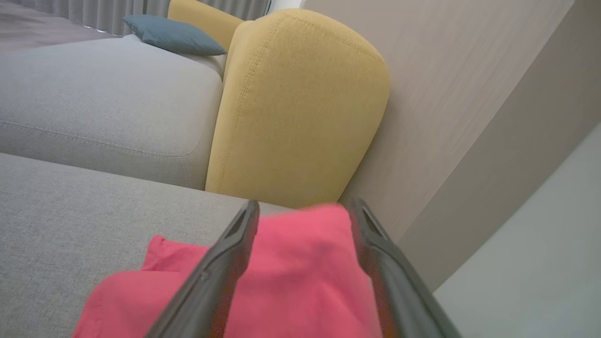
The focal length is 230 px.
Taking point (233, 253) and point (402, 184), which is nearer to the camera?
point (233, 253)

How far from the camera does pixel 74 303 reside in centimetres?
16.7

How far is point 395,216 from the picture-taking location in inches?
17.02

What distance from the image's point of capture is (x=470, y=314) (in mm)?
495

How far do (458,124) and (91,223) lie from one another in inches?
19.40

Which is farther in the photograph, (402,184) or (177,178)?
(177,178)

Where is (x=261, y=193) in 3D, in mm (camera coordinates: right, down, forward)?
(-83, 12, 490)

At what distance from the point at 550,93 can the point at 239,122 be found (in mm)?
468

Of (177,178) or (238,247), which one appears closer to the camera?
(238,247)

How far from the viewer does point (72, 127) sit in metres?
0.408

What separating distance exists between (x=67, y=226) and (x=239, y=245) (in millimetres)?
244

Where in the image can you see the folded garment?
(303, 269)

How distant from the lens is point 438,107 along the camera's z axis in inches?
15.35

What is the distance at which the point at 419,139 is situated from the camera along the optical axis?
0.416 metres

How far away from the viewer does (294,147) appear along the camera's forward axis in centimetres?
44.5

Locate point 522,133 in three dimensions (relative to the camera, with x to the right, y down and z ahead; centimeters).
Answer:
(32.5, -8.0, 32.8)

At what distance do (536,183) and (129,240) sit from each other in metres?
0.631

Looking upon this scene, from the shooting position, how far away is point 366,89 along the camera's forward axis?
422 millimetres
